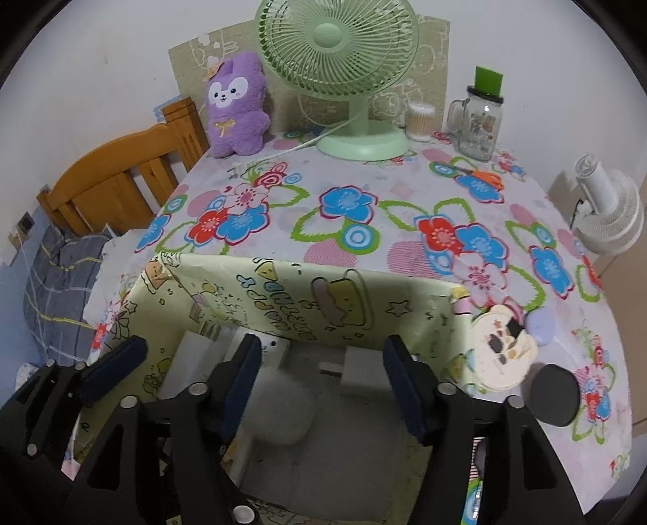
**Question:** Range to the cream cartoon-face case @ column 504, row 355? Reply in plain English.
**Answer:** The estimated depth of the cream cartoon-face case @ column 504, row 355 from the camera is 16.4 centimetres.

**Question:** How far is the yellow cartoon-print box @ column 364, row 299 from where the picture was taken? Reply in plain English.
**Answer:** In this image, the depth of the yellow cartoon-print box @ column 364, row 299 is roughly 12.7 centimetres.

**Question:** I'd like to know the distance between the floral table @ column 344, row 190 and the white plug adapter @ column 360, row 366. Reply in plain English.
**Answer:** The Euclidean distance from the floral table @ column 344, row 190 to the white plug adapter @ column 360, row 366 measures 24.9 centimetres.

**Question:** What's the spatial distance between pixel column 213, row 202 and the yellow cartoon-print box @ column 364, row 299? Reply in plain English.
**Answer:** The estimated distance from the yellow cartoon-print box @ column 364, row 299 to pixel column 213, row 202 is 31.1 centimetres.

